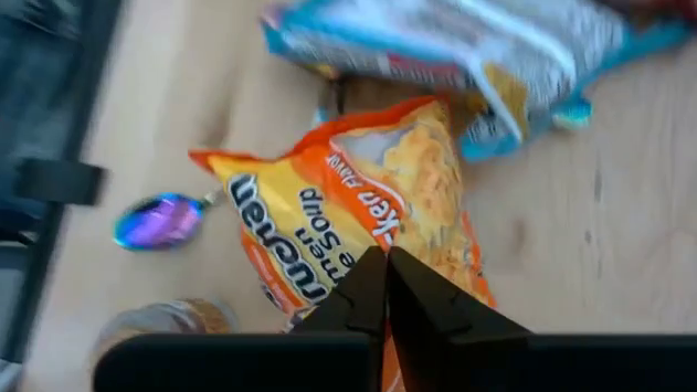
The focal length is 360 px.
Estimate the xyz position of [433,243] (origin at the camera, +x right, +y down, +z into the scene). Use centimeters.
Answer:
(2.9, 1.6, 12.0)

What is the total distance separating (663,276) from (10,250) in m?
0.353

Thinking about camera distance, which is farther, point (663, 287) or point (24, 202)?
point (24, 202)

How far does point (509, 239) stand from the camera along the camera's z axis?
6.87 inches

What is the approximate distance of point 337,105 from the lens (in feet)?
0.661

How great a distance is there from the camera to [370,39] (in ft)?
0.460

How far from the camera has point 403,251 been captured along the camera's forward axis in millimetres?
100

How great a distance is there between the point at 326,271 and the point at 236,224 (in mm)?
96

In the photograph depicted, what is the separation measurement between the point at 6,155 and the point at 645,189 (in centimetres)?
37.0

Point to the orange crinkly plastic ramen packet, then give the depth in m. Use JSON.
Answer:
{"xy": [358, 236], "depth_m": 0.119}

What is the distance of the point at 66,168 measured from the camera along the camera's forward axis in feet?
0.694

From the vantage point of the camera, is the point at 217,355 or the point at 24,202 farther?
the point at 24,202

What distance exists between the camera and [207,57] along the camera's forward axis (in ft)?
0.728

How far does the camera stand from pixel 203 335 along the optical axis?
0.036 metres

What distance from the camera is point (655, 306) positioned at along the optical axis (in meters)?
0.160

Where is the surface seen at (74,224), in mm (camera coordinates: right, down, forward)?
(-165, 17, 213)

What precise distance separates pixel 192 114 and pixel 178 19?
69mm

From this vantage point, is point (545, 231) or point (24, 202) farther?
point (24, 202)
